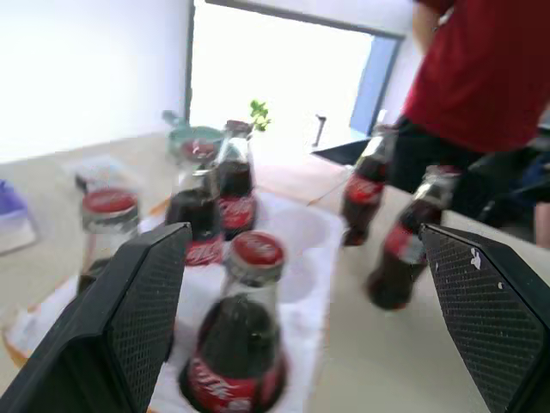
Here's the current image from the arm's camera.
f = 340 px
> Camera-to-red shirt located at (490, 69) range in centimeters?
85.1 centimetres.
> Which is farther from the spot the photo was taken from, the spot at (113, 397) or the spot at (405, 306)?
The spot at (405, 306).
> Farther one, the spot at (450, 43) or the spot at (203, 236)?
The spot at (450, 43).
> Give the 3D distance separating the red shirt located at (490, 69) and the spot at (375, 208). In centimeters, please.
65.2 centimetres.
